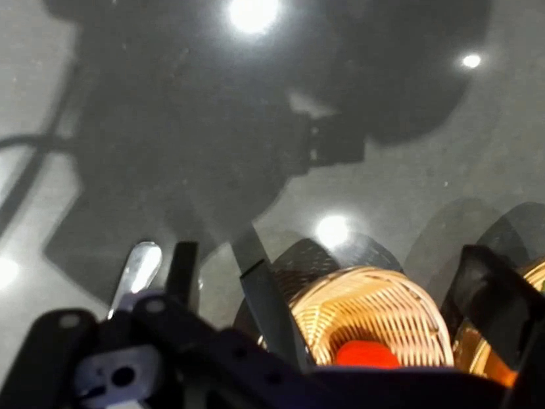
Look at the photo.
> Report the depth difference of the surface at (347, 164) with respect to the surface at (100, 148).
How much farther the surface at (347, 164) is than the surface at (100, 148) from the camera: 73 millimeters.
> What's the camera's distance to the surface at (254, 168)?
The surface at (254, 168) is at a depth of 307 millimeters.
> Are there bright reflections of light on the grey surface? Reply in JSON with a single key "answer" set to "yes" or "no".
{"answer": "yes"}
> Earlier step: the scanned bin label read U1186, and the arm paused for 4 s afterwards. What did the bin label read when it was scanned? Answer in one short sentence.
The bin label read U1186.
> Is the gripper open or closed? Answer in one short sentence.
The gripper is open.
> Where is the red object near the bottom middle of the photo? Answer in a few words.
in the wicker basket
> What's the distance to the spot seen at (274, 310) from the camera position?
Relative to the camera, the spot seen at (274, 310) sits at a depth of 252 millimeters.
